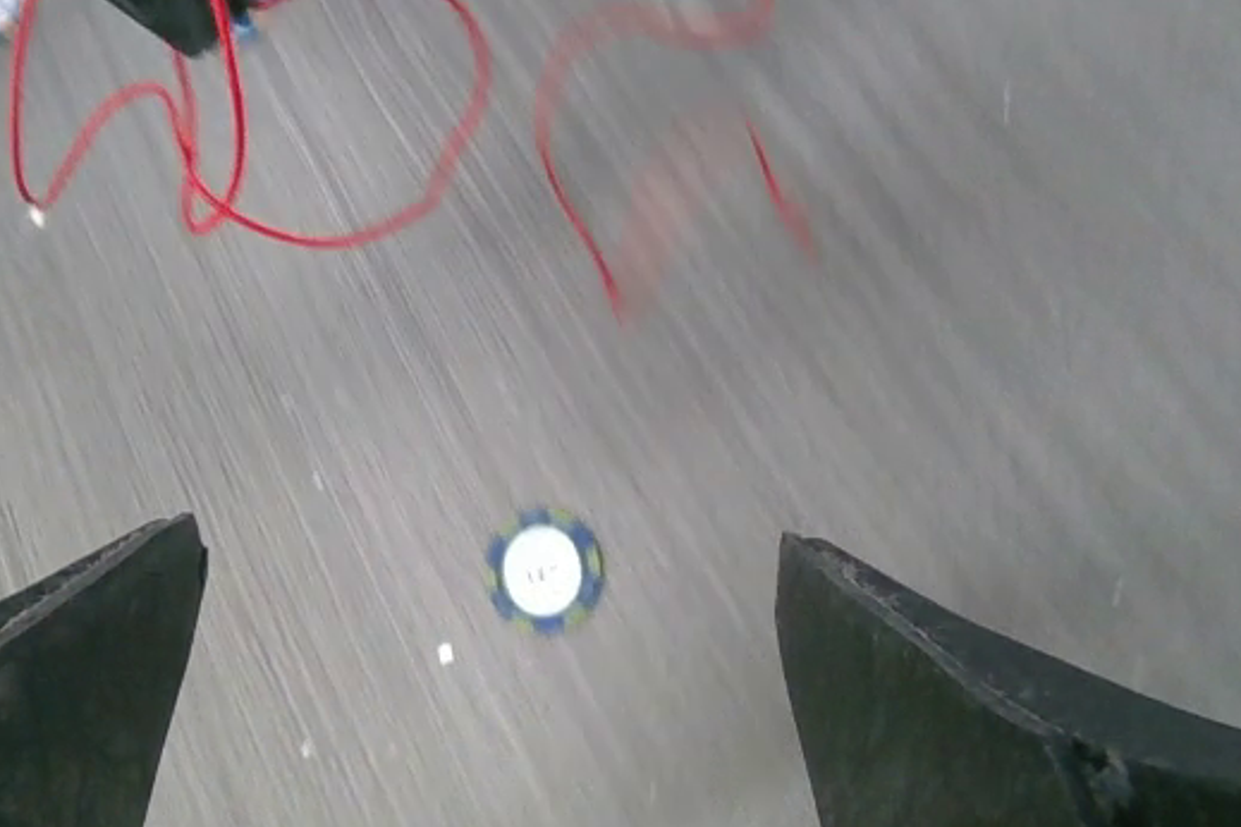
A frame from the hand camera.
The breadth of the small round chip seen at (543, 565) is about 4.0 centimeters.
